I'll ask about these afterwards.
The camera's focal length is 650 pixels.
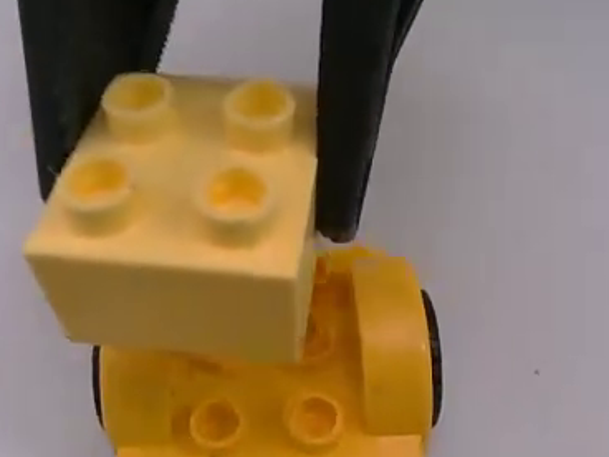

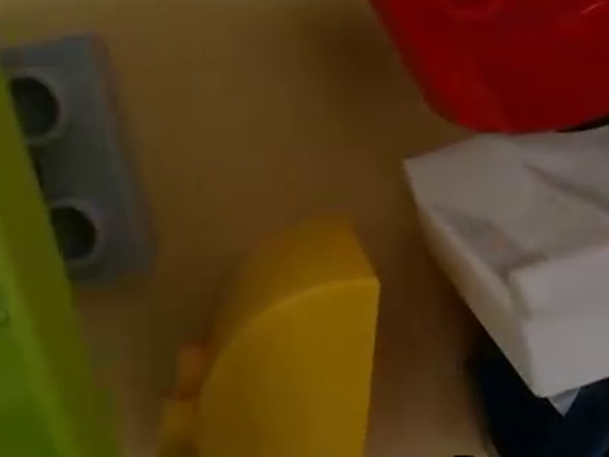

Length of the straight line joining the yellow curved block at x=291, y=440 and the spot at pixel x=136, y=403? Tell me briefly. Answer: approx 3.7 cm
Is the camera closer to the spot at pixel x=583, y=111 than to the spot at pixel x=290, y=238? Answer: yes
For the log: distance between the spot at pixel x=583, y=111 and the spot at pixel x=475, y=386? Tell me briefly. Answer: roughly 5.4 cm
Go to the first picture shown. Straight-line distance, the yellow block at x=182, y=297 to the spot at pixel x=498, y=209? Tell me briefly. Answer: Estimated: 11.7 cm.
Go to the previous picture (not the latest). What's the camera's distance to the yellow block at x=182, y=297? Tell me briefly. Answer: 7.7 cm, roughly.
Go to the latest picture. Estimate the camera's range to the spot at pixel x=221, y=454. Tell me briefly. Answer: 7.8 cm from the camera.
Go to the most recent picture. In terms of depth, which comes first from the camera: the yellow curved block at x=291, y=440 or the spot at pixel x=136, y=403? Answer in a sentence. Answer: Pretty sure it's the yellow curved block at x=291, y=440.
